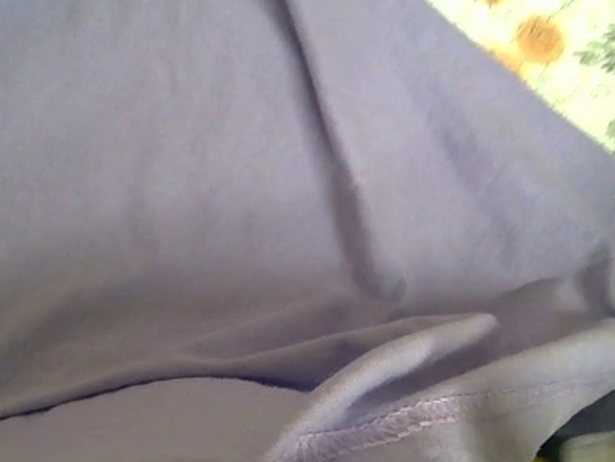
**Depth to the t-shirt near <125, 144>, please.
Options: 32.9 inches | 10.8 inches | 18.8 inches | 57.6 inches**
10.8 inches

**How far is pixel <161, 119> from me, looking through this camera?
Options: 2.7 inches | 6.9 inches | 4.3 inches | 11.0 inches**
11.0 inches

**What's the as-the-crow-flies distance from the t-shirt near <125, 144> to pixel <16, 135>?
Options: 1.1 inches | 6.2 inches | 3.4 inches | 1.9 inches**
1.9 inches

**In this picture, how far from the camera is pixel <99, 199>?
Options: 18.6 inches | 10.3 inches | 33.4 inches | 60.0 inches**
10.3 inches

**How far from the camera would you say pixel <274, 256> is?
Options: 10.8 inches | 20.2 inches**
10.8 inches

**Is pixel <168, 292> out past 4.6 inches from the camera?
Options: No | Yes**
Yes

**Give me the depth of pixel <16, 135>.
Options: 27.8 inches | 16.9 inches | 10.3 inches**
10.3 inches

**Please tell me the depth of pixel <310, 458> as seen from the camera.
Options: 8.3 inches | 14.2 inches | 4.9 inches**
4.9 inches

